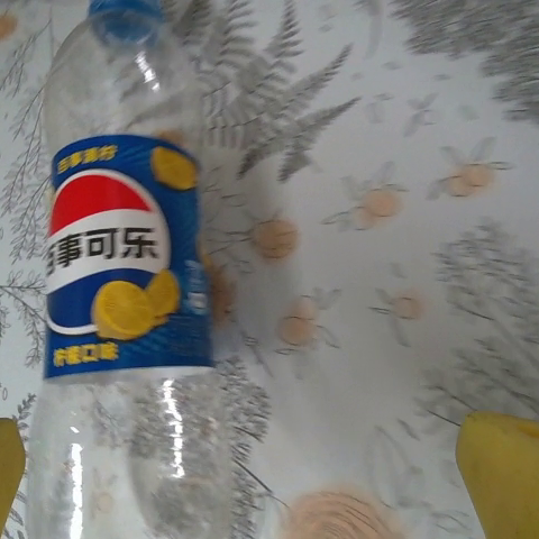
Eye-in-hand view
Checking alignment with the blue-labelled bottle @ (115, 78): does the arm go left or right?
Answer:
Confirmed: left.
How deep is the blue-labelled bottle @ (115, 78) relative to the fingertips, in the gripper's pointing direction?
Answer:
The blue-labelled bottle @ (115, 78) is 0.10 metres ahead.
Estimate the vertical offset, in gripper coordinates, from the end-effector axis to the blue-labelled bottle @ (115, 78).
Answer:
Shift 0.07 metres up.
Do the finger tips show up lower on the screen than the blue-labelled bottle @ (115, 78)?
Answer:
Yes.
